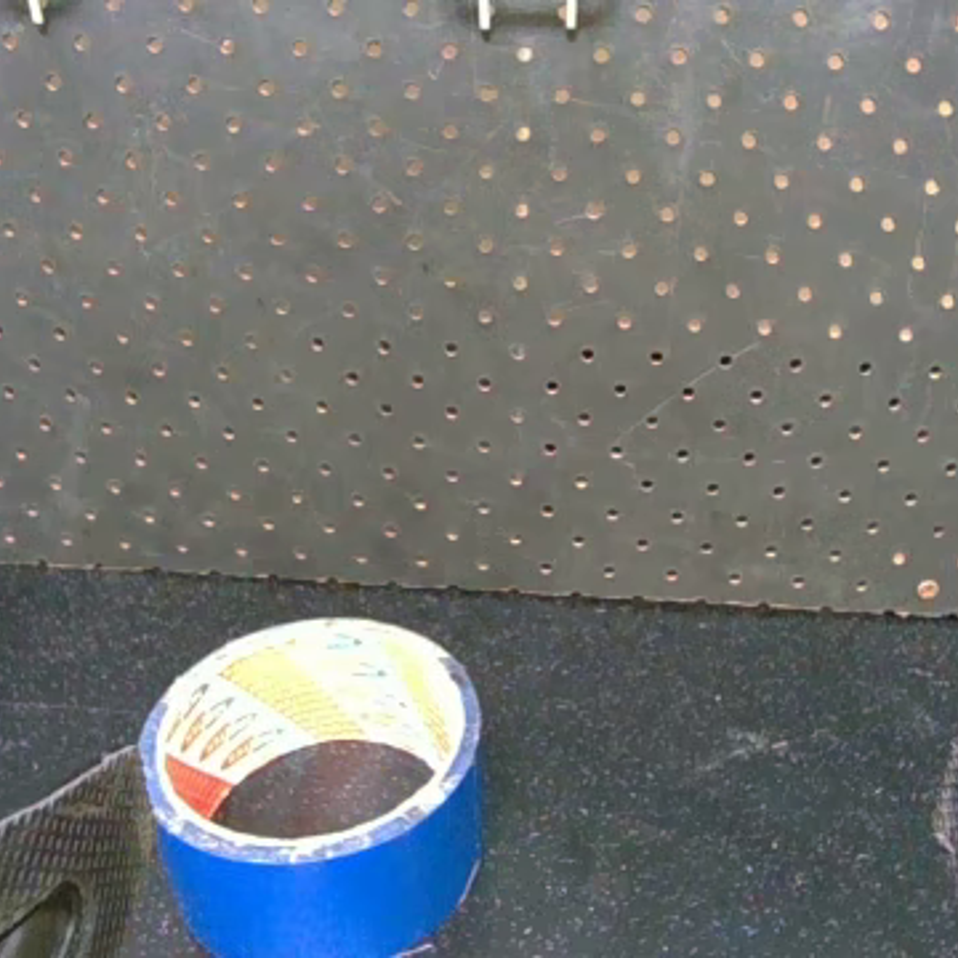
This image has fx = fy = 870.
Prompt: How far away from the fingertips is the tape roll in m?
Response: 0.130

